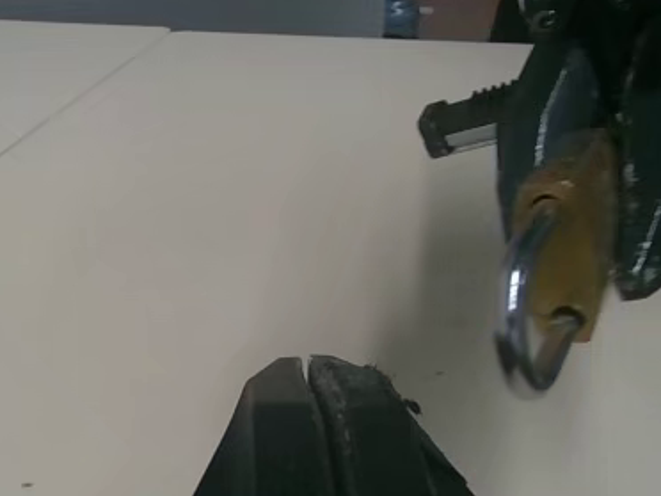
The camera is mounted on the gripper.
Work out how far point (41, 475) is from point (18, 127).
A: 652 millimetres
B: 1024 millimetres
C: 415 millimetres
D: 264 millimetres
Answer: D
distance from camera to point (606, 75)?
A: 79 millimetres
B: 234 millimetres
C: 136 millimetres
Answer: C
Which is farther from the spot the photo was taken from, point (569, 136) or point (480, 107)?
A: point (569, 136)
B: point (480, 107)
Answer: B
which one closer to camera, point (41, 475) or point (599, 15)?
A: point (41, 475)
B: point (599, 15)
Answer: B
